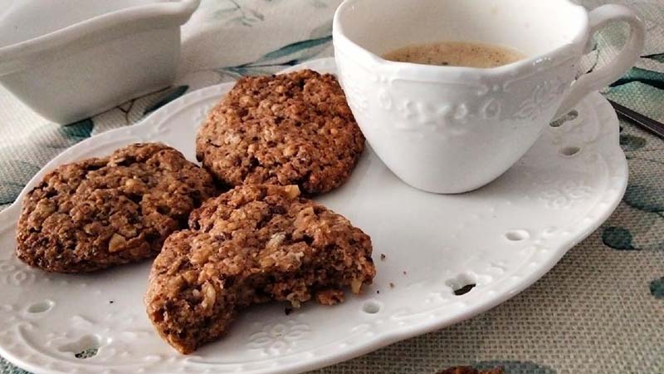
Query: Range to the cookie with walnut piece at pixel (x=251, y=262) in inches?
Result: 13.0 inches
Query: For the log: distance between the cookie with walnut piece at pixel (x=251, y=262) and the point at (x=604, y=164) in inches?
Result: 4.9 inches
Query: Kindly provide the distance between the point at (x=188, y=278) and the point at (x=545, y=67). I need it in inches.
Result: 4.8 inches
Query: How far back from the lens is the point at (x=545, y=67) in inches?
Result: 13.4 inches
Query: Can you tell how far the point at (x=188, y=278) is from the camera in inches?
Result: 12.9 inches
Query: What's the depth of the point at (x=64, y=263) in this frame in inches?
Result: 13.7 inches
